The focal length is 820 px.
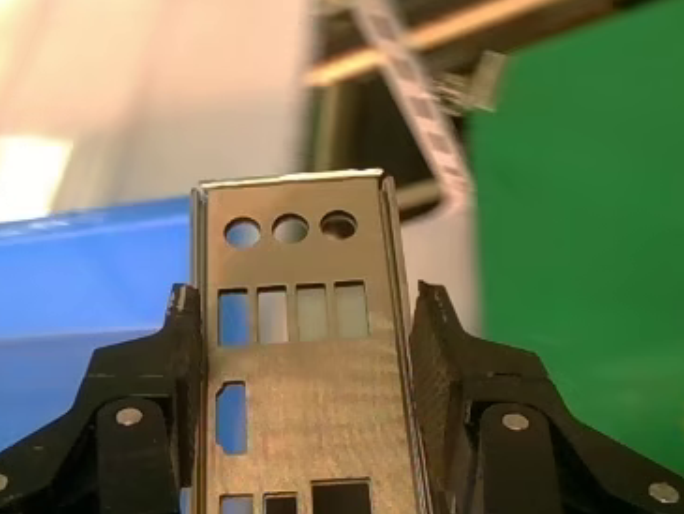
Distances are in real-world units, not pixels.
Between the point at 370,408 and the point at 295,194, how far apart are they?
0.053 m

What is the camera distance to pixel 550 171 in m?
0.716

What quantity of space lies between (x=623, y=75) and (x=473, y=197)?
0.167 m

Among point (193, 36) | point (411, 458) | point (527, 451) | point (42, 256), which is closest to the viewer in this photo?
point (527, 451)

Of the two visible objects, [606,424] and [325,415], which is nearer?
[325,415]

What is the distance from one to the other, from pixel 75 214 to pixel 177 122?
0.156 meters

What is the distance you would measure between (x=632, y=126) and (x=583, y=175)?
59 millimetres

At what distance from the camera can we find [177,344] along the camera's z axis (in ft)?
0.467

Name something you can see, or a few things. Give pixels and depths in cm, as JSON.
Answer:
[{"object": "plate", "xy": [310, 468], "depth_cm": 14.7}]

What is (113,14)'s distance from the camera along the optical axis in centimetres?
58.8

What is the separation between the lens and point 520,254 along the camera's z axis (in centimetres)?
67.6

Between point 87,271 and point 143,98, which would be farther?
point 143,98

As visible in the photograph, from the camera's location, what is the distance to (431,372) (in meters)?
0.146

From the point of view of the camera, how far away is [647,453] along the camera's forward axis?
53.4 cm

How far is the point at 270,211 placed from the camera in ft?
0.585

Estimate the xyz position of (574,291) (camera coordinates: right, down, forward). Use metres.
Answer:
(0.174, 0.027, 0.633)

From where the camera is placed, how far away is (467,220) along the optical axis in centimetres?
76.6

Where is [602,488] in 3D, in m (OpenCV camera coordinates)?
(0.035, 0.031, 0.111)
